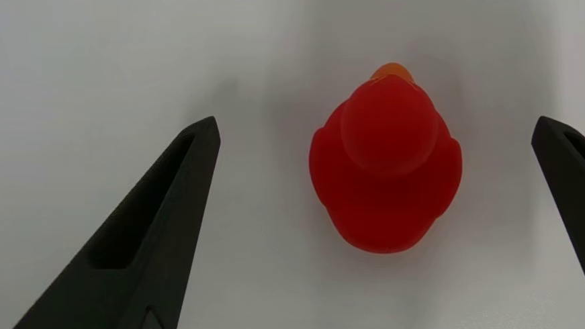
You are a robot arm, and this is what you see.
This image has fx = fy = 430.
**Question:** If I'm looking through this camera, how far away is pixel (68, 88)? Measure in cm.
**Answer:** It's roughly 17.6 cm from the lens.

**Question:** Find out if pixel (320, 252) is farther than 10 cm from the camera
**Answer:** yes

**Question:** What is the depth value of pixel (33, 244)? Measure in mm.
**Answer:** Roughly 171 mm.

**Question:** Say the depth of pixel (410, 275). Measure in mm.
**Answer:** I'd say 147 mm.

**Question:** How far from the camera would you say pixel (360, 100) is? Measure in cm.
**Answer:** That's 11.3 cm.

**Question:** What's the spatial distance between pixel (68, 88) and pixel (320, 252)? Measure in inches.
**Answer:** About 4.5 in apart.

